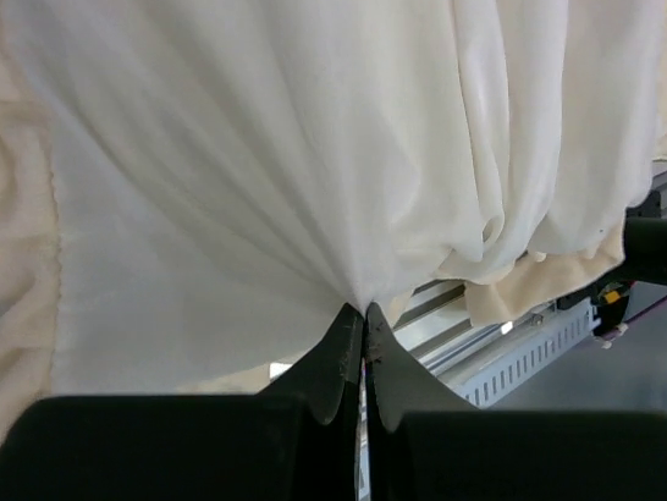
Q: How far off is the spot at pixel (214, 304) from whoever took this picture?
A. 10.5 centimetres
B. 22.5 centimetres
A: B.
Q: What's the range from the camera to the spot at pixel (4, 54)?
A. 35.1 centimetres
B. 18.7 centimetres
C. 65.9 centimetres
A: B.
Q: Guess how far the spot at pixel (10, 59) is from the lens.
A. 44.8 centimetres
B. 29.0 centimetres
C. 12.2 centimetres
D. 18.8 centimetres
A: D.
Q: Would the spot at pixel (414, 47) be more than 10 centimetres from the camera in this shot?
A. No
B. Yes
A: B.
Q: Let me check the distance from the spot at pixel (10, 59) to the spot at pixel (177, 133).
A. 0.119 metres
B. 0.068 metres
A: B.
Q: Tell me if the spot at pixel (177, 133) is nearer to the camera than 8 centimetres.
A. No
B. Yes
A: A.
